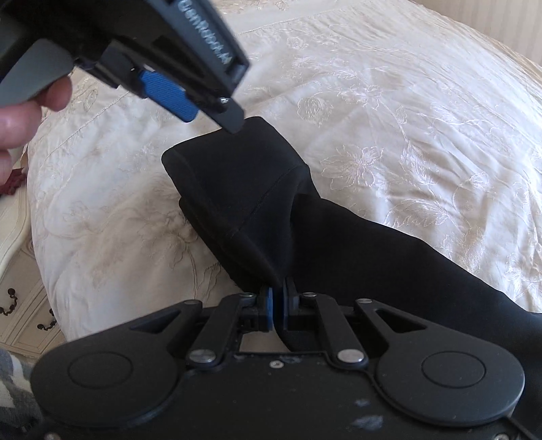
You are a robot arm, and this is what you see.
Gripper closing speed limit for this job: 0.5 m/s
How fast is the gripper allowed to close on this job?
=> At most 0.5 m/s
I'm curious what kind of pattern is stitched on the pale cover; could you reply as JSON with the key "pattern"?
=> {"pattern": "floral"}
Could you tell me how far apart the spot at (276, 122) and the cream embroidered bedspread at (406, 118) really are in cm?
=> 19.0 centimeters
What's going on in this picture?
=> A piece of black fabric lies on a cream bed cover, with a black gripper at the bottom pinching it and another black device held by a hand at the upper left.
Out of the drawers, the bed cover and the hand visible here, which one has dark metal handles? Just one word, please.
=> Drawers
